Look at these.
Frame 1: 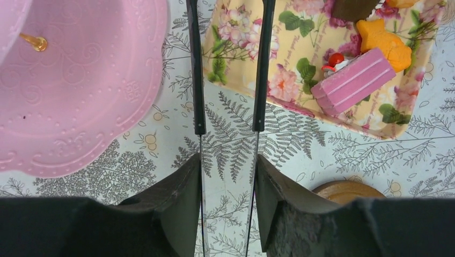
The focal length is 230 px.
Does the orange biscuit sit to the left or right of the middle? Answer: right
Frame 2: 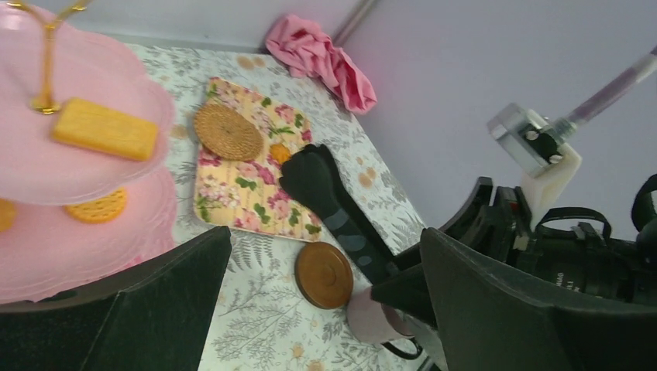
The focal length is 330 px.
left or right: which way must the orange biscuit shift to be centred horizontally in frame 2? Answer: right
